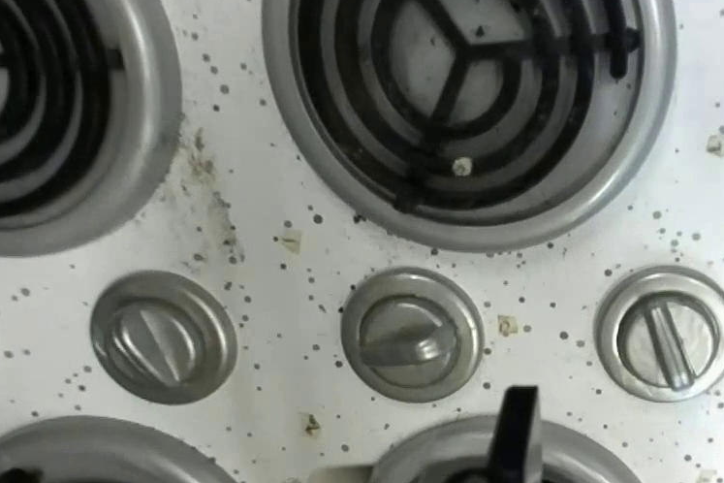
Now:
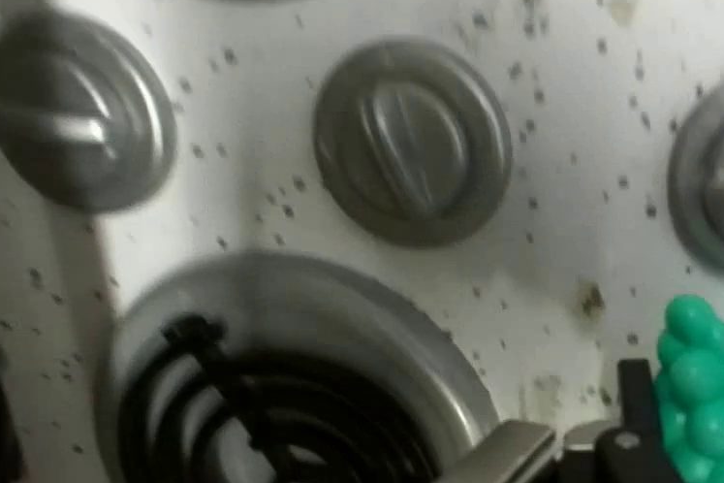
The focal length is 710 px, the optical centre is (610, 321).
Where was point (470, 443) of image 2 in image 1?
out of view
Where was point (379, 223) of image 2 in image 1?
[147, 391]
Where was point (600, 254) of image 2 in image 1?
[310, 395]
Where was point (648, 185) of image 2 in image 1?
[333, 347]
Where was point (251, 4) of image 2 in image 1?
[32, 254]
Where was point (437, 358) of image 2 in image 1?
[203, 478]
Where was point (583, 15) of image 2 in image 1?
[267, 248]
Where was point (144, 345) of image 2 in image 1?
out of view
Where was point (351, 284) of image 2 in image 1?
[133, 434]
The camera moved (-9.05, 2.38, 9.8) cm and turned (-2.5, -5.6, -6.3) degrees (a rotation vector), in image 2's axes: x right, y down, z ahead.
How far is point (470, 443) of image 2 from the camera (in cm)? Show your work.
Same point in image 1: out of view, so can't triangulate
Estimated depth ≈ 21.6 cm
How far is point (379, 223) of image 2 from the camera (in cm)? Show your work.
Same point in image 1: (147, 391)
Lens distortion: small
Without the rotation = (147, 391) rotated by (2.5, 5.6, 6.3) degrees = (238, 312)
Shift in x = 238 - 379 = -141 px
Pixels from centre = 238 - 610 = -372 px
Depth = (focal length × move right - pixels from centre × move ahead) / shift = (710 × (-9.05) - (-372) × 9.8) / (-141) = (-6425.5 - (-3645.6)) / (-141) = -2779.9 / (-141) = 19.7 cm
